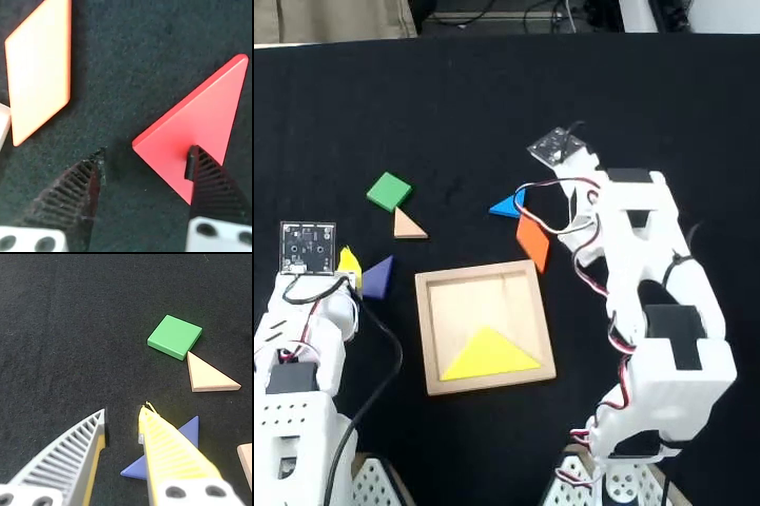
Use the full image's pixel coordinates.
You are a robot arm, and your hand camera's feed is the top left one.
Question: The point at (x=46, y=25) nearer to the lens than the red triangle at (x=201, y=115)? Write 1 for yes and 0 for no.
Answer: 1

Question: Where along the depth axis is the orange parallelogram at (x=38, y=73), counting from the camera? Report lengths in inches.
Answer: 4.1 inches

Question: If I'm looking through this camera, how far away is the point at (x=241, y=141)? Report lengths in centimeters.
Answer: 12.8 centimeters

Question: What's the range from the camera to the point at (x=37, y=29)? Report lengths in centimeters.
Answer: 9.7 centimeters

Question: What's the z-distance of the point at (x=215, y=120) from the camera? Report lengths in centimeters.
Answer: 12.0 centimeters

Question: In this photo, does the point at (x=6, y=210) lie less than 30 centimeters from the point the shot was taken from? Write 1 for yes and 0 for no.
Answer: 1

